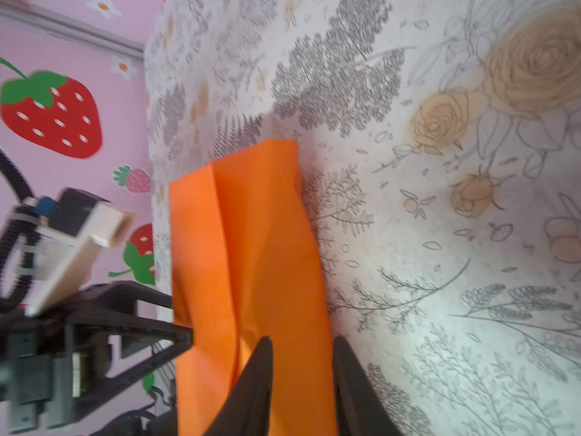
Is distance camera to the spot at (32, 362) smaller than 11 cm?
(A) Yes (B) No
B

what is distance of the spot at (301, 251) to the camera
(A) 17.5 cm (B) 7.8 cm (C) 11.7 cm
A

How far from the camera would you say the spot at (175, 30) is?
(A) 78.2 cm (B) 44.8 cm (C) 136.4 cm (D) 238.0 cm
B

How far is the spot at (408, 309) from me, looking through this camera?
(A) 9.0 cm (B) 14.3 cm
B

Of the spot at (415, 384) and the spot at (154, 112), which sits deeper in the scene?
(A) the spot at (154, 112) (B) the spot at (415, 384)
A

Length of the straight line joining the spot at (415, 384) and the spot at (32, 362)?
(A) 12.3 cm (B) 23.0 cm (C) 3.5 cm (D) 6.5 cm
B

